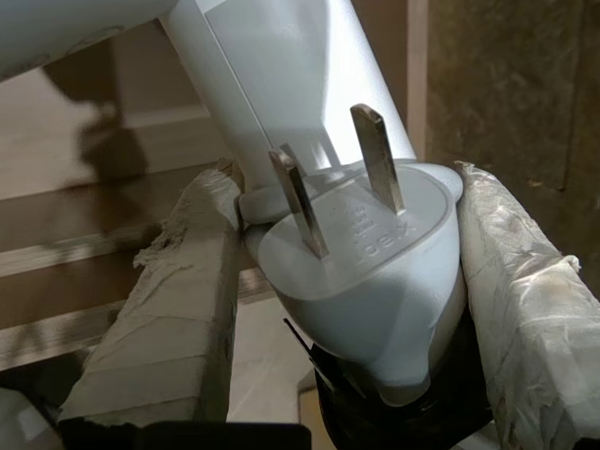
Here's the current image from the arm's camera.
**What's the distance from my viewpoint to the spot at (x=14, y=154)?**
The camera is separated from the spot at (x=14, y=154) by 45.7 cm.

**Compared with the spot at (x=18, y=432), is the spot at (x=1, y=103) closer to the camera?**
yep

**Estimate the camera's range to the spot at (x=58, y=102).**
The estimated depth of the spot at (x=58, y=102) from the camera is 46.1 cm.

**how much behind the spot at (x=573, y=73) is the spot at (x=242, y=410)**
The spot at (x=242, y=410) is more remote from the camera than the spot at (x=573, y=73) by 53.5 cm.

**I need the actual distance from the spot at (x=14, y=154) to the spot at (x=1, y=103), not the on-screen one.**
A straight line from the spot at (x=14, y=154) to the spot at (x=1, y=103) would be 4.5 cm long.

